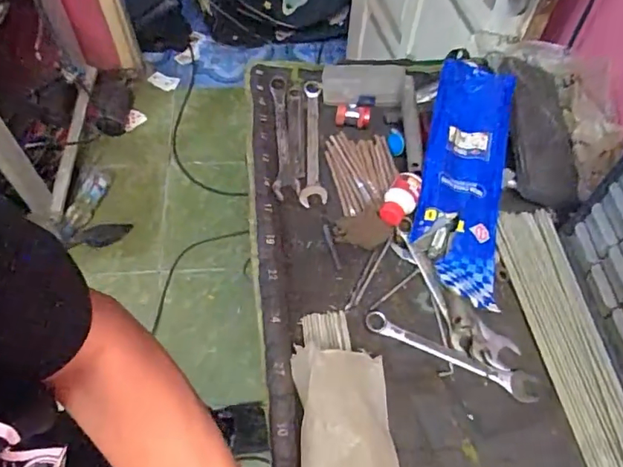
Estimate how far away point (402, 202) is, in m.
0.608
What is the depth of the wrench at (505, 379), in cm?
56.2
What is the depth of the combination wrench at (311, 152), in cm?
72.0
